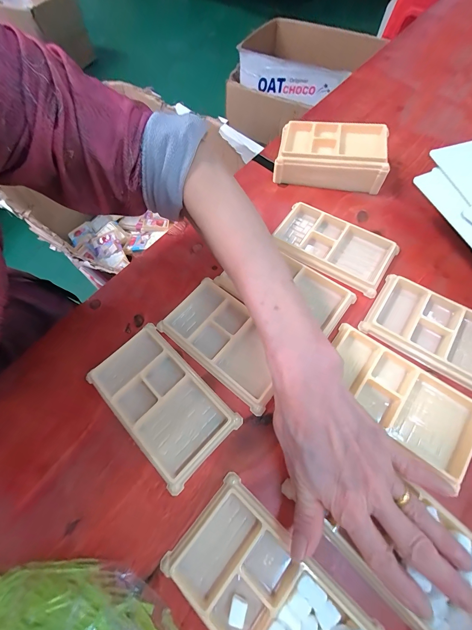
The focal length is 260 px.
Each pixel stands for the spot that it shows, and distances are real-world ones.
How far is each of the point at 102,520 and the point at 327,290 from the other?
29.1 cm

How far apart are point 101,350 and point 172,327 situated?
0.079 metres

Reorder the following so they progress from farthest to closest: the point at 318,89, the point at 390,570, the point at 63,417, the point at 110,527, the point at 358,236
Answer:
the point at 318,89 > the point at 358,236 > the point at 63,417 > the point at 110,527 > the point at 390,570

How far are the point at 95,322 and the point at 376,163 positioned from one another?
38.0cm

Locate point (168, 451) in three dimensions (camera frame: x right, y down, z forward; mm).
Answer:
(-58, 118, 228)

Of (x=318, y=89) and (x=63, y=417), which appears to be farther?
(x=318, y=89)

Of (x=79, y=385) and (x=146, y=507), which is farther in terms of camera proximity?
(x=79, y=385)

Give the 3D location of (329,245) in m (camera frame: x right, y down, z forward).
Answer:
(0.112, -0.083, 0.316)

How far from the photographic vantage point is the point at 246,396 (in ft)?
0.782

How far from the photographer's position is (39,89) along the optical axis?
0.159m

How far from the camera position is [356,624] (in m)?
0.170

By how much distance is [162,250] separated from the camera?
331 mm

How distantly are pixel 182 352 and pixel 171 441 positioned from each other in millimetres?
82

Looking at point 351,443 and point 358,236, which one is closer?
point 351,443

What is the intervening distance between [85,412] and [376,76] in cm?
72.2

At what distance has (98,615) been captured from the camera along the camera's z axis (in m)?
0.178

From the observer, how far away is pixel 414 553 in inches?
6.45

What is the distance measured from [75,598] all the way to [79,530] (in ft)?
0.126

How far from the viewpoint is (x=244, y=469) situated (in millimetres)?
223

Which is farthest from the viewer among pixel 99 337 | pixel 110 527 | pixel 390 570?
pixel 99 337

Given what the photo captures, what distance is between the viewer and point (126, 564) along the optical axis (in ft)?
0.640

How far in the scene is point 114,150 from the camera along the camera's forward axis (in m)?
0.189

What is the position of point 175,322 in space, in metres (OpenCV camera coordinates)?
(-0.062, 0.008, 0.271)
